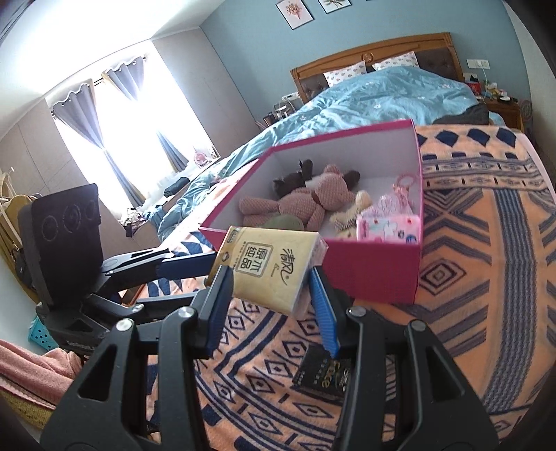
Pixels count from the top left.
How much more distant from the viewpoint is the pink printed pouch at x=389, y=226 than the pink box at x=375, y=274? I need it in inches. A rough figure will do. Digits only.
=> 1
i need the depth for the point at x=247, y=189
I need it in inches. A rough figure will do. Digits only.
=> 15
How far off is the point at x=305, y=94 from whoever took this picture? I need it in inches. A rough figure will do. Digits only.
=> 80
